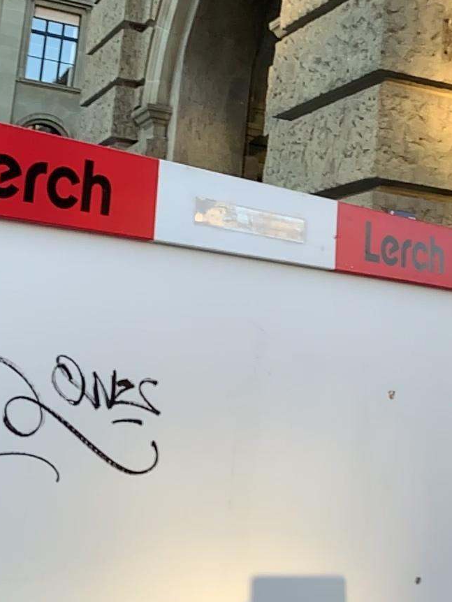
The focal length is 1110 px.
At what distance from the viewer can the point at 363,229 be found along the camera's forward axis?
2.42 metres

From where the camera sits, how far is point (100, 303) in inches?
76.5

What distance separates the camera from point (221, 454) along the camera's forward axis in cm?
215

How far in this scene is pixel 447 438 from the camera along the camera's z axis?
2.66 m

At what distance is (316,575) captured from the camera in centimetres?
235

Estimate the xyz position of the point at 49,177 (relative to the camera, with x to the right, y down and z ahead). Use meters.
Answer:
(-0.29, -0.20, 1.86)

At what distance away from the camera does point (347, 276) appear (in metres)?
2.40

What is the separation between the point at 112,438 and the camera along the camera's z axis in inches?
77.2

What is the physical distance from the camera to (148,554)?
2027 mm

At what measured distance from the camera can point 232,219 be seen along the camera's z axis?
2150mm

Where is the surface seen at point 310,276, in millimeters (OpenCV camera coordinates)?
(175, -49, 2300)
